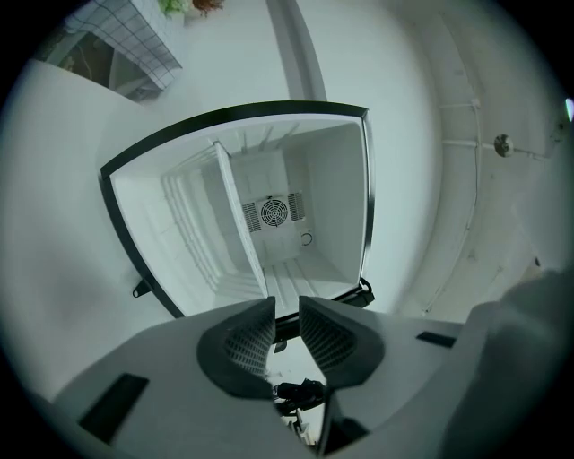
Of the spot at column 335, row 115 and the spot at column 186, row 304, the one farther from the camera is the spot at column 186, row 304.
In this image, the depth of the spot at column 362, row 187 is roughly 0.229 meters.
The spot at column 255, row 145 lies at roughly 0.251 meters from the camera.
